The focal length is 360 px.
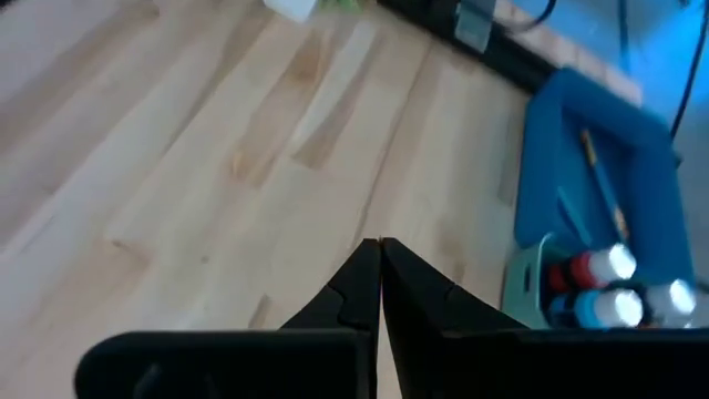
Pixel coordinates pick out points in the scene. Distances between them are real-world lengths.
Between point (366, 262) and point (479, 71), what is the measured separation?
19.68 inches

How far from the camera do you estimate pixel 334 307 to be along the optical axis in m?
0.065

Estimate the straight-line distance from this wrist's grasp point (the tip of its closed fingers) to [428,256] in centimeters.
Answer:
26.8

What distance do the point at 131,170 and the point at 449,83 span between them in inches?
15.14

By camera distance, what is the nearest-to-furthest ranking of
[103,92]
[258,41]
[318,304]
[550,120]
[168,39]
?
[318,304] → [103,92] → [168,39] → [258,41] → [550,120]

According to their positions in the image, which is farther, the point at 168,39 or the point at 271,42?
the point at 271,42

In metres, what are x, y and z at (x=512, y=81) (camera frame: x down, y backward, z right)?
(-0.171, -0.523, 0.232)

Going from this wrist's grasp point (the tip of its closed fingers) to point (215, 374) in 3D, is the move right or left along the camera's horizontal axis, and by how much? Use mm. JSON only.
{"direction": "left", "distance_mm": 25}

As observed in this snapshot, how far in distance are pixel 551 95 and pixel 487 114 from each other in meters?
0.081

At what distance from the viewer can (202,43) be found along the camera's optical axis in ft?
1.231

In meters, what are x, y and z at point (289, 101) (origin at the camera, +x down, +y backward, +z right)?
(-0.103, -0.384, -0.067)

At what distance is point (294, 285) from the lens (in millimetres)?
311

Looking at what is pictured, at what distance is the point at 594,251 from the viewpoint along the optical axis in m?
0.330

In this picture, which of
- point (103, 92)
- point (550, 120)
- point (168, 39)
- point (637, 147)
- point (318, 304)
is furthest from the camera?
point (637, 147)

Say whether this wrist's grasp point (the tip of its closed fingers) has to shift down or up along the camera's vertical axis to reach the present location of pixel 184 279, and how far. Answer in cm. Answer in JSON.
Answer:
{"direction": "down", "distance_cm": 4.6}

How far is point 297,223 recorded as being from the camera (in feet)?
1.095

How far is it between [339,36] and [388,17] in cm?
9.2

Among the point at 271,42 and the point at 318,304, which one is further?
the point at 271,42

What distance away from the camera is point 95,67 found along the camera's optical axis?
0.327 meters

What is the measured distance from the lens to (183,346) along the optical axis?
0.035 metres

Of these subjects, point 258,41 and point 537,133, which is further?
point 537,133

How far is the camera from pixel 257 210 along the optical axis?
0.326m

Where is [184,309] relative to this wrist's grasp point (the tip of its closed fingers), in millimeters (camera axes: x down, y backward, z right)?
(67, -167, -140)

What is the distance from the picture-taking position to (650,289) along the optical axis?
330 mm

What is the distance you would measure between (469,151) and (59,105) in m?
0.417

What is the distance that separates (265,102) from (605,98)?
44.6 cm

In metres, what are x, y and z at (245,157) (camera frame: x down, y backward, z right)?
(-0.039, -0.342, -0.102)
